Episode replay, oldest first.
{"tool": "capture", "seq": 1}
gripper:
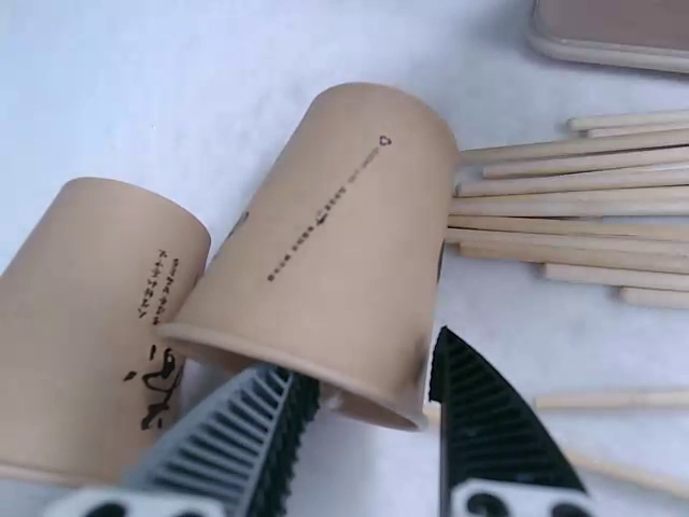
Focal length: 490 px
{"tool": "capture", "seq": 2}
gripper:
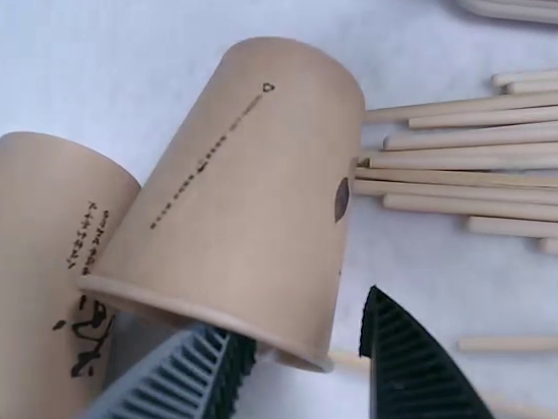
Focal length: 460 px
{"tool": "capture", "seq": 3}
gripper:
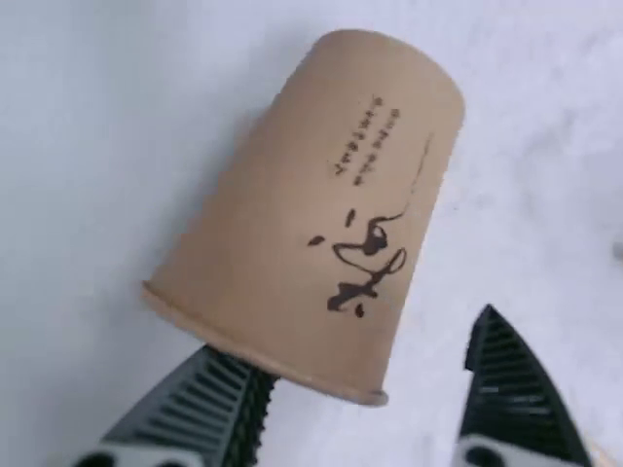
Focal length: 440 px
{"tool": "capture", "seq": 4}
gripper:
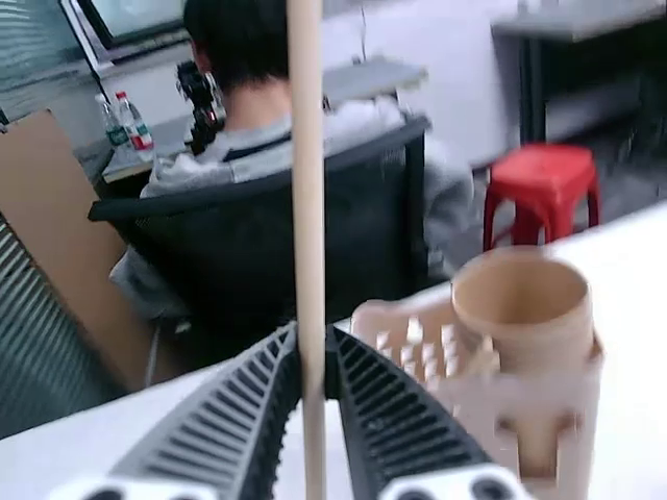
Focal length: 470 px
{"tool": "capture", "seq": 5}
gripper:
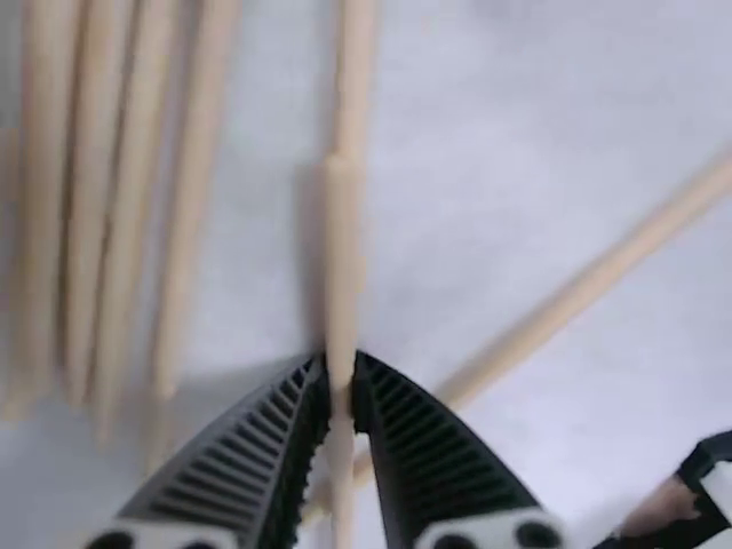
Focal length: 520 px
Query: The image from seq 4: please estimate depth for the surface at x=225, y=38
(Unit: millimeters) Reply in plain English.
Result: I'd say 663 mm.
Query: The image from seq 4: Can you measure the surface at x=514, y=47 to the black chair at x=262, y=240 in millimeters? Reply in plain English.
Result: They're about 1805 mm apart.
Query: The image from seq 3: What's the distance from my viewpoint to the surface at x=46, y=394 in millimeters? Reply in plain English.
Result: Roughly 166 mm from the viewpoint.
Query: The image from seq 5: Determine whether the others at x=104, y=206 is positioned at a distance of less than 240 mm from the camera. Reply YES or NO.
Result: YES.
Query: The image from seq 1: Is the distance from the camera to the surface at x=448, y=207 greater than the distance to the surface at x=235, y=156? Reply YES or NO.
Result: NO.
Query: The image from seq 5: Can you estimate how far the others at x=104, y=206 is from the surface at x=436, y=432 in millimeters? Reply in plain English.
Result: 76 mm or so.
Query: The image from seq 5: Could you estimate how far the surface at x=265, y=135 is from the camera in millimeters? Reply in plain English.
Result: I'd estimate 96 mm.
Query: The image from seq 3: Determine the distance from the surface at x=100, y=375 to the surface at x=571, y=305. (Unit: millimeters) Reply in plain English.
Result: ~165 mm
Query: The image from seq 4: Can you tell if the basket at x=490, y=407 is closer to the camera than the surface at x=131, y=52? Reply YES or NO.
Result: YES.
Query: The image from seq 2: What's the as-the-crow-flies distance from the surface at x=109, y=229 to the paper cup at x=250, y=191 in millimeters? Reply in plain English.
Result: Just about 50 mm.
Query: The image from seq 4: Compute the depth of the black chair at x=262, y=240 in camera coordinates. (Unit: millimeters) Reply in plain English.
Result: It's roughly 665 mm from the lens.
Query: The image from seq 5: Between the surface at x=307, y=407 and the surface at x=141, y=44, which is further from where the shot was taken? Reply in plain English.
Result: The surface at x=307, y=407 is farther.
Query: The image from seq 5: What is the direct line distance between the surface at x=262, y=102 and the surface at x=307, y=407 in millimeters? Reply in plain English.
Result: About 61 mm.
